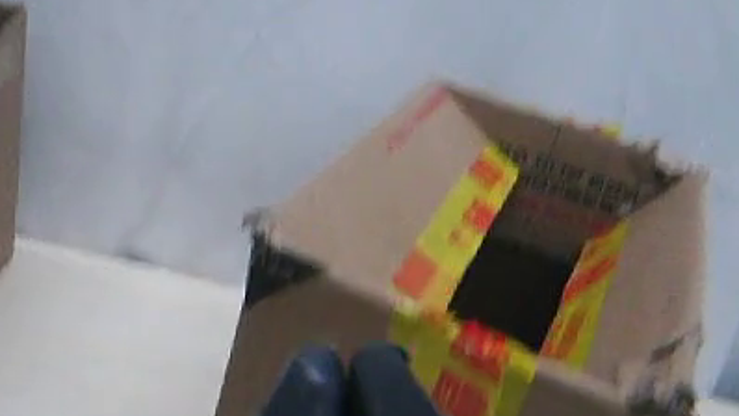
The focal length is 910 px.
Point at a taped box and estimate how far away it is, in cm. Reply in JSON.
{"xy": [522, 246], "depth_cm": 63.5}
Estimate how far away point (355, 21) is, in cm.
68.3
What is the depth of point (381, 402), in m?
0.098
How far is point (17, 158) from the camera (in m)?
0.694
